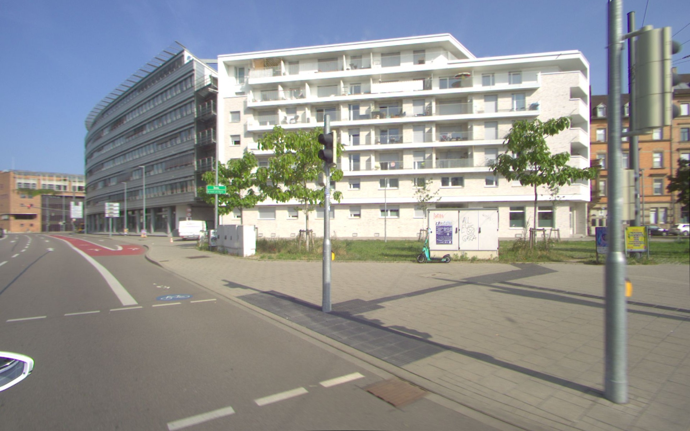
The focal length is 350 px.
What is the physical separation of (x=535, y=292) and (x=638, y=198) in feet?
15.7

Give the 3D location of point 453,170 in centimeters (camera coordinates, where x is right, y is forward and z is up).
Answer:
(1156, 3771, 528)

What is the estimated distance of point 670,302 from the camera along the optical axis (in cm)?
669

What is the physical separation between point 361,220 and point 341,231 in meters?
2.62

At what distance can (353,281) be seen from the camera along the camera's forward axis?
9211mm

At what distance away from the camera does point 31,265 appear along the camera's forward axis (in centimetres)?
1356

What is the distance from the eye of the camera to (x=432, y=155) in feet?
125

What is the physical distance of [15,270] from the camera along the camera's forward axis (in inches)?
465

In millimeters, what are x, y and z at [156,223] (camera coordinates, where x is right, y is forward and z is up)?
(-29733, 55474, -191)

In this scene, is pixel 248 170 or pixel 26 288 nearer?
pixel 26 288

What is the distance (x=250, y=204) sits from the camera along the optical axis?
22.6 metres

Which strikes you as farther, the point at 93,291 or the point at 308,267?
the point at 308,267

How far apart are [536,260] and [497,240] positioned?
62.5 inches

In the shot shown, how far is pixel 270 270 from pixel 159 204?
48.1m

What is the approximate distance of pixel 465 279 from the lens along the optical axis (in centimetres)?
924

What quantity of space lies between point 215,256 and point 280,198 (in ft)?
14.1

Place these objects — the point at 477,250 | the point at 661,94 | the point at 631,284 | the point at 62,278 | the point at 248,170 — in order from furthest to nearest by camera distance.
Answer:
the point at 248,170 > the point at 477,250 > the point at 62,278 > the point at 631,284 > the point at 661,94

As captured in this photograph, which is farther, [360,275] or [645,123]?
[360,275]

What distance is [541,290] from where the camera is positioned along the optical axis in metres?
7.75

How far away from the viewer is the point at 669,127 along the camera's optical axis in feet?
9.56

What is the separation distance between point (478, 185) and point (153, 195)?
46379 millimetres

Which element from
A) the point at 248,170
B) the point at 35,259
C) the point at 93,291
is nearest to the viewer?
the point at 93,291

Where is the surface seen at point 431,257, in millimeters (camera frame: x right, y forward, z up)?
(3253, 13319, -1286)
